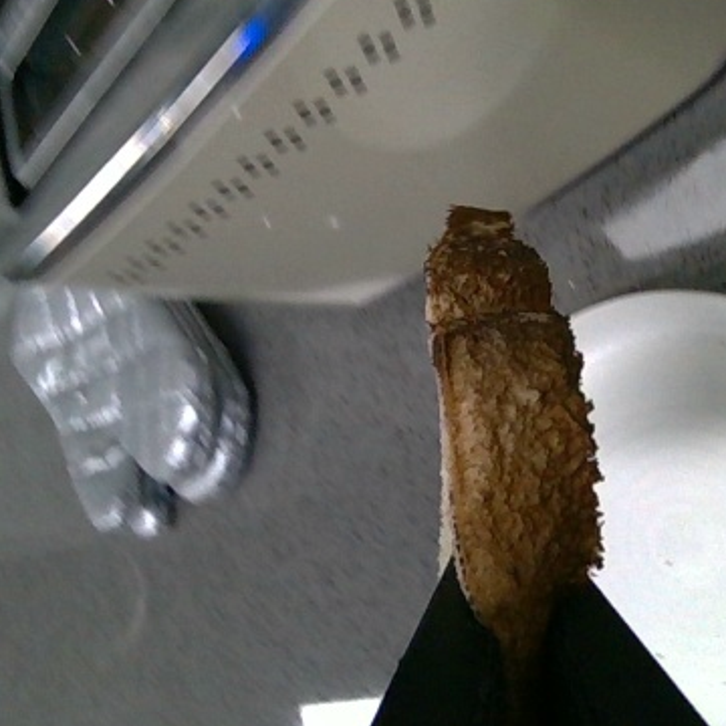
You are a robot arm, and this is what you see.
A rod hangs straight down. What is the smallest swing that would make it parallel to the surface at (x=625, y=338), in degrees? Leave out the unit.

59

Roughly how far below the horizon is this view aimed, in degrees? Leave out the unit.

44

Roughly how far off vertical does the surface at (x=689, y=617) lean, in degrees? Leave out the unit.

87

